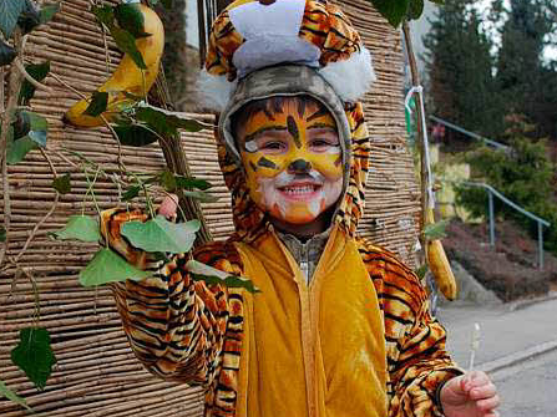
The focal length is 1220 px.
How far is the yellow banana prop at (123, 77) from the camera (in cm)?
255.7
